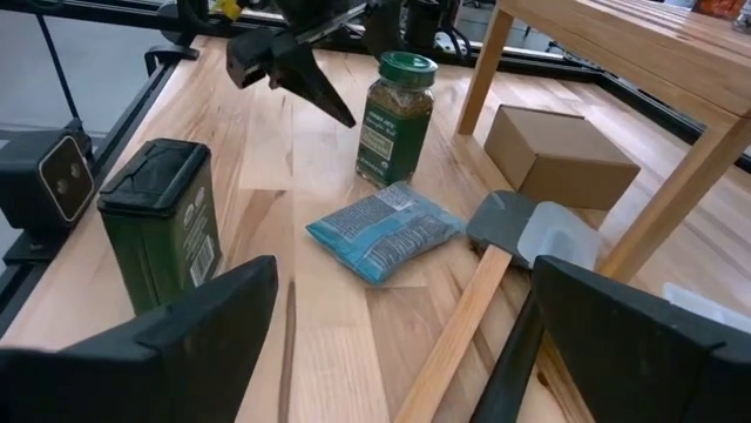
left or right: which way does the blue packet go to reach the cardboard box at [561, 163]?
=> Right.
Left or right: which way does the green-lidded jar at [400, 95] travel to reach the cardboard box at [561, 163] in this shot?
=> Right.
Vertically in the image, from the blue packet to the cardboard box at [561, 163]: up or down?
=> Up.
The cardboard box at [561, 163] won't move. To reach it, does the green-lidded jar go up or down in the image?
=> Down.
